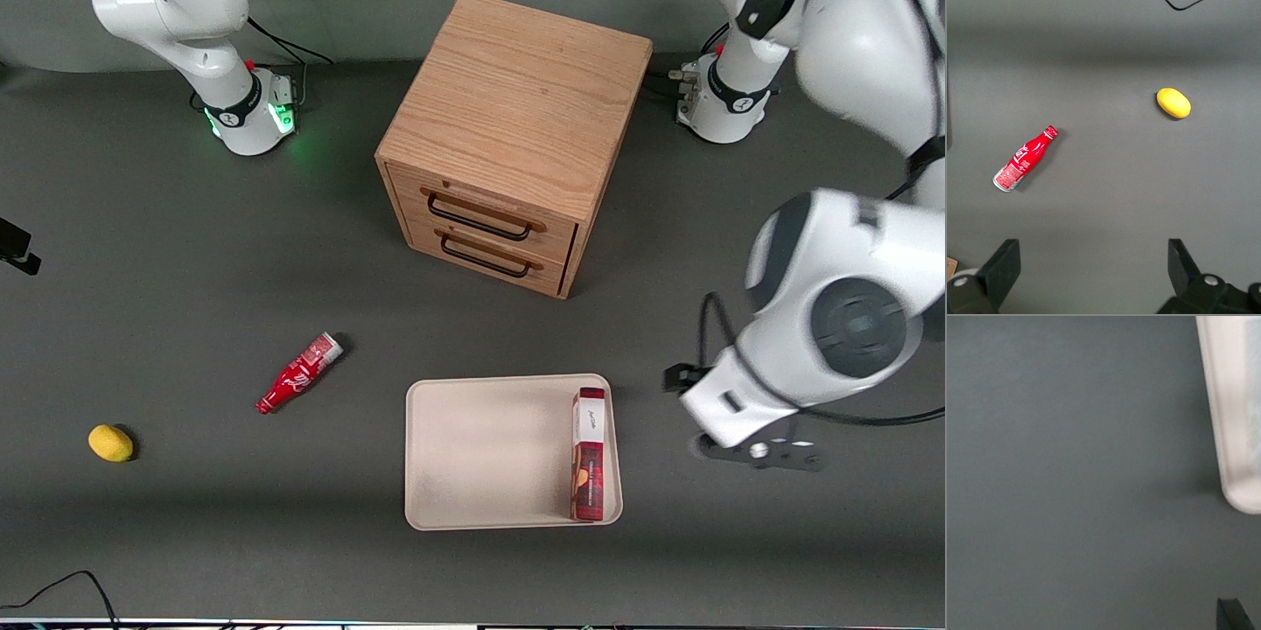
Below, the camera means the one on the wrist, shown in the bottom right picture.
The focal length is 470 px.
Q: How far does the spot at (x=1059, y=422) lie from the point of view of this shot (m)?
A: 0.470 m.
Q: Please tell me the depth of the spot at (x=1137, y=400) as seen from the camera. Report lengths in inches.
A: 18.1 in.
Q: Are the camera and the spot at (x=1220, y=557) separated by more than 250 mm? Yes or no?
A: Yes.
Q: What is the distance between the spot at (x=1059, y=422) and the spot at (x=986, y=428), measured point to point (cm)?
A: 7.5 cm.
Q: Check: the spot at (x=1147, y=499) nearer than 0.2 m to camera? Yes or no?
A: No.
